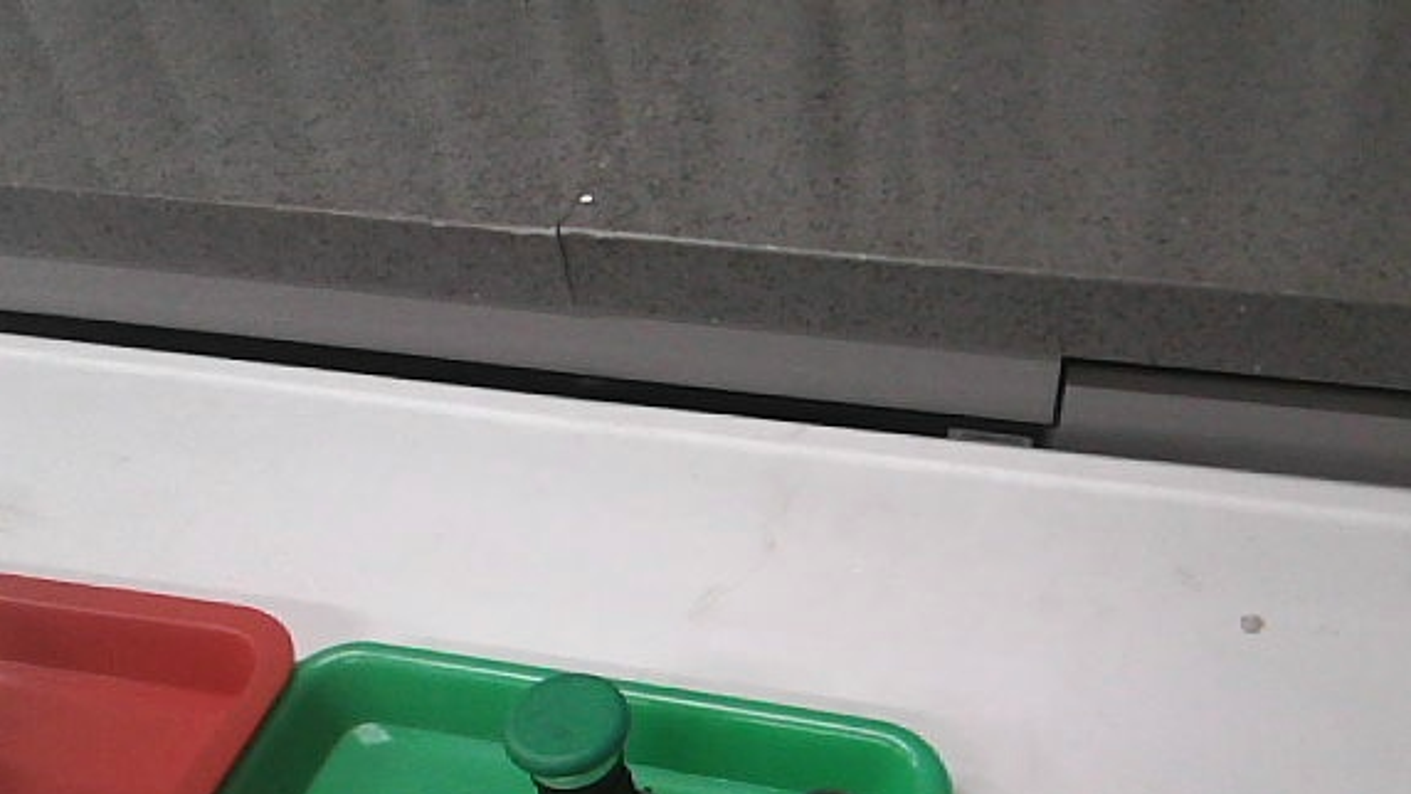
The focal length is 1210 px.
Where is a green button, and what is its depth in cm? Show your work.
Pixel: (566, 738)
Opposite edges: (542, 781), (594, 677)
Apparent span = √((594 - 542)² + (781 - 677)²) = 116 px
Real span ≈ 3.7 cm
Distance = focal length × real span / apparent span = 1210 × 3.7 / 116 = 38.6 cm
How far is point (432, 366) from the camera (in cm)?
63.4
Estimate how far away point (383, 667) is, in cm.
45.9
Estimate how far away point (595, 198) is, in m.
0.56
